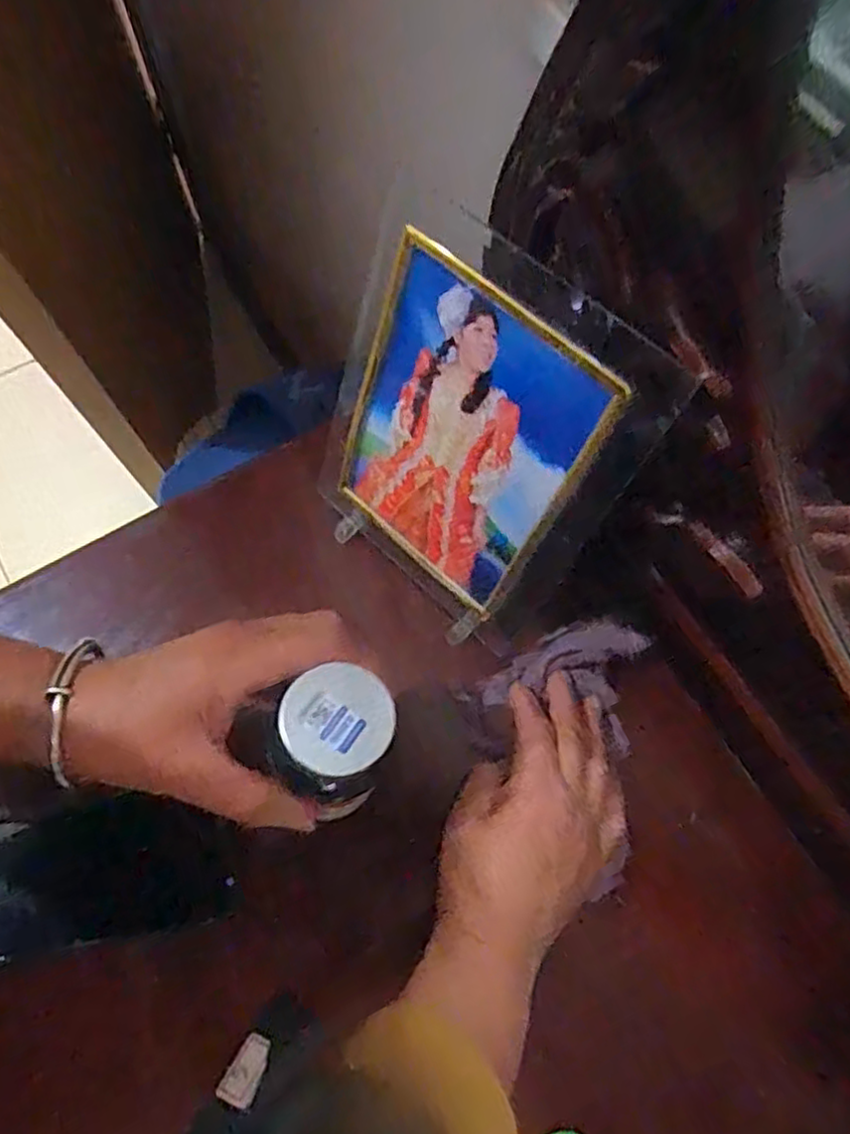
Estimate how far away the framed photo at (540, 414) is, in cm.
39.6
